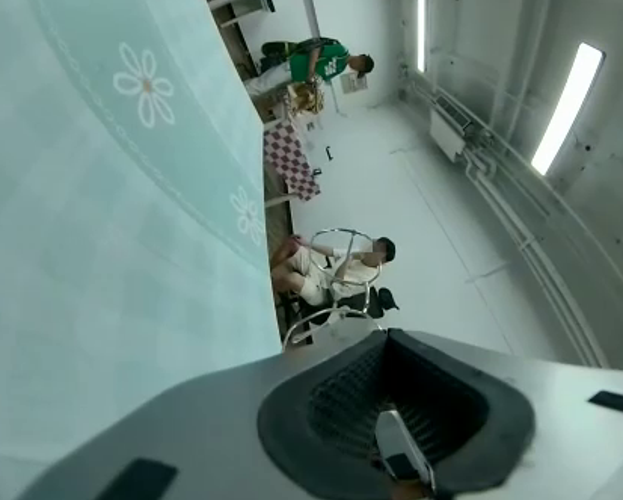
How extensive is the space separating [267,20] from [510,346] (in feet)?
19.519

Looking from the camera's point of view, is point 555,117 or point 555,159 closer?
point 555,117

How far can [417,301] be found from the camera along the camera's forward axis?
2.410m

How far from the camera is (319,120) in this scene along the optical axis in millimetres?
2317

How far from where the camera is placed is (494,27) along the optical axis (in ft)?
4.684

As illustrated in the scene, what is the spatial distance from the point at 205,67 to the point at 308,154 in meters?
1.932

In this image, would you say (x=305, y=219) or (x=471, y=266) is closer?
(x=471, y=266)

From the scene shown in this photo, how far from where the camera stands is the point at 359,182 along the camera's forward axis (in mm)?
3398

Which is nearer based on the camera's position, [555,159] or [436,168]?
[555,159]

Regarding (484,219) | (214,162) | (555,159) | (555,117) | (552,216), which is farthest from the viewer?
(484,219)

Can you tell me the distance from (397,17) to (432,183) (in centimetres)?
333.1

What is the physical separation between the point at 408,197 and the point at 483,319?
6.428 ft

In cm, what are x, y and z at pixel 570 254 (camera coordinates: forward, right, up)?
(159.0, 300.9, -17.3)

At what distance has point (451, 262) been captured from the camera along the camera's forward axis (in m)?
2.452

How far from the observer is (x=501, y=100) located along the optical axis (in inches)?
71.66

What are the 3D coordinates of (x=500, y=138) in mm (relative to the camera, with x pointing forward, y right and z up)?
(1819, 2110, 1290)

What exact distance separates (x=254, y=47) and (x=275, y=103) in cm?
118.4

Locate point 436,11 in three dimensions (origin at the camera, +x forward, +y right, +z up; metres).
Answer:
(2.043, 1.649, 3.752)

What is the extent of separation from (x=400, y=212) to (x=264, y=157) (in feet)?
6.322

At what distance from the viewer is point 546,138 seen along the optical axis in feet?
3.613

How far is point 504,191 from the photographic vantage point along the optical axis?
2.260 m

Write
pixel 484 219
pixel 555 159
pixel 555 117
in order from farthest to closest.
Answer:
1. pixel 484 219
2. pixel 555 159
3. pixel 555 117

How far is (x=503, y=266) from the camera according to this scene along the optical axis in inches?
85.73
